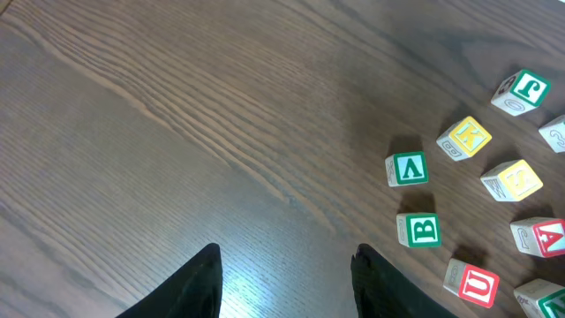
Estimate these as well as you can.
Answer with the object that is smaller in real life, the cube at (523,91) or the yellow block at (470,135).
the yellow block
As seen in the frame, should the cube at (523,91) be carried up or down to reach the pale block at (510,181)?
down
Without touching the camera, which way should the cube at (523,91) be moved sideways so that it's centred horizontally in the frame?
left
